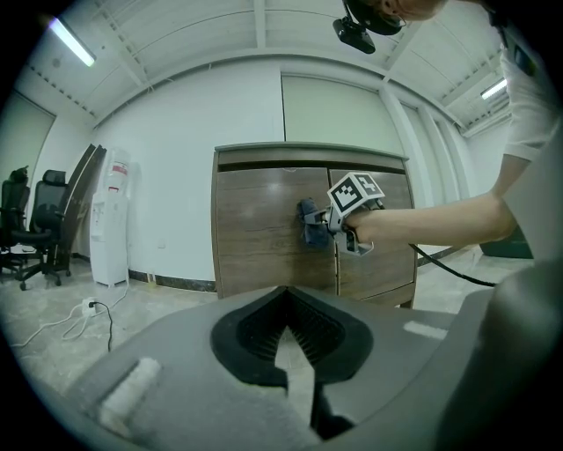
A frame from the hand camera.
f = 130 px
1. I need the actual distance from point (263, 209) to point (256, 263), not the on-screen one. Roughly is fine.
163mm
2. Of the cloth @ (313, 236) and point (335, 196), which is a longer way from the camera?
the cloth @ (313, 236)
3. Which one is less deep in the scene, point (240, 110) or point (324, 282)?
point (324, 282)
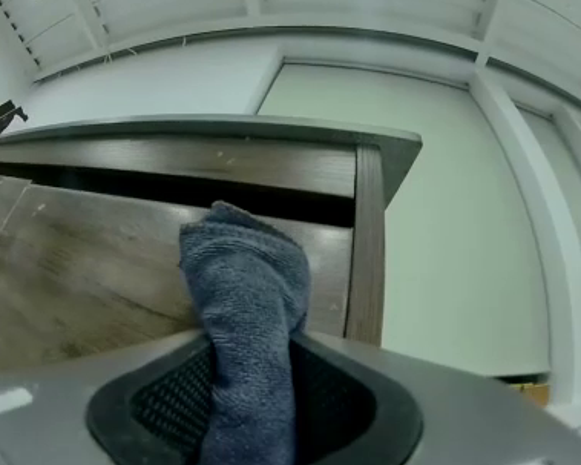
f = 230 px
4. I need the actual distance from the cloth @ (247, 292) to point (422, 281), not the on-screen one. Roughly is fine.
837mm
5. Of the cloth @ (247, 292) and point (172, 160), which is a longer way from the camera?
point (172, 160)
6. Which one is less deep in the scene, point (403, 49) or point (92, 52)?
point (403, 49)
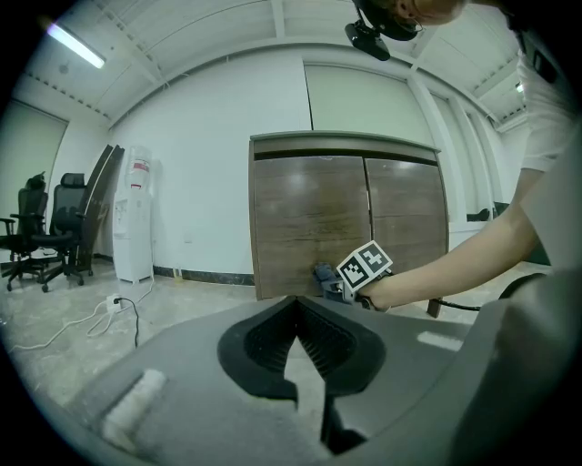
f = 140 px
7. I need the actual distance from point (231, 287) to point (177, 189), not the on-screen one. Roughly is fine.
970mm
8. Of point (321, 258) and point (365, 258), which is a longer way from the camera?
point (321, 258)
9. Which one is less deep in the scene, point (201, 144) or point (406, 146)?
point (406, 146)
